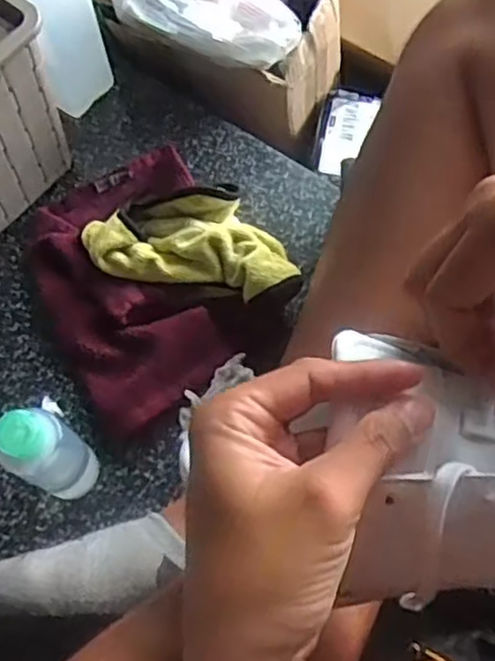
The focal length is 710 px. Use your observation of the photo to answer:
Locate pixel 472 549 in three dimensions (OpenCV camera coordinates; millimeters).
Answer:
(94, 91, 303)

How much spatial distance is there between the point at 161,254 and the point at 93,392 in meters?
0.127

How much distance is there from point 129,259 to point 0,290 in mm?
131

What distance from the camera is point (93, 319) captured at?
1.942 feet

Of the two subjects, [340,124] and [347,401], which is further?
[340,124]

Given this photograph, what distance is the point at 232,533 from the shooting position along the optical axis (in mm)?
256

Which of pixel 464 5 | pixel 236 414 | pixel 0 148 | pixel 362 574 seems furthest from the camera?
pixel 0 148

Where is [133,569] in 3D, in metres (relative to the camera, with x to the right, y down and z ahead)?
(-0.074, 0.155, 0.479)

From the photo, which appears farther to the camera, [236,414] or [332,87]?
[332,87]

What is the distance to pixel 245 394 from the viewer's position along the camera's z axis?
28.0 cm

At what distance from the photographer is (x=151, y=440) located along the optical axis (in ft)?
1.906

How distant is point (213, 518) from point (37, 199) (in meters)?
0.483

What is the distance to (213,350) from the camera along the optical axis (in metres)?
0.593

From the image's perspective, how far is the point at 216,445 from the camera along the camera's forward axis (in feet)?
0.886

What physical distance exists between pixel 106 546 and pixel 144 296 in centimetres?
20.1

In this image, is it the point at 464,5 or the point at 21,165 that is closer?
the point at 464,5

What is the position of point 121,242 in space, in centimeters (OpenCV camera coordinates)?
(-10.5, -7.4, 58.8)

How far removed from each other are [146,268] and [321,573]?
38.8 centimetres

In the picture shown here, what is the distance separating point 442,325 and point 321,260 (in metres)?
0.248

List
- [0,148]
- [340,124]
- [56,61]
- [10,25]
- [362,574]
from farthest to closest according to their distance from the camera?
[340,124], [56,61], [0,148], [10,25], [362,574]

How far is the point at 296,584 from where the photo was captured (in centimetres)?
24.3

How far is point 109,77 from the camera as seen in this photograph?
2.302ft

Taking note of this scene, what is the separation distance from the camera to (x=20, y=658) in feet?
1.728
